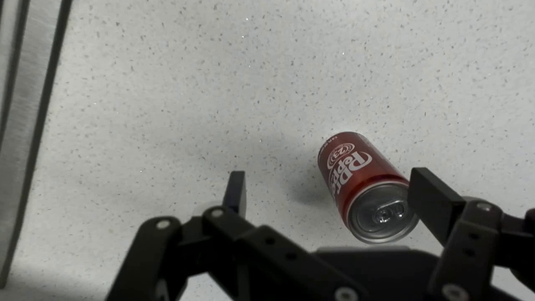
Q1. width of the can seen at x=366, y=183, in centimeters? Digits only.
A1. 5.2

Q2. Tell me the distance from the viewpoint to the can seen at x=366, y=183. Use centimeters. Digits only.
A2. 21.3

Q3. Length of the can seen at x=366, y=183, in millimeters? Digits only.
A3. 107

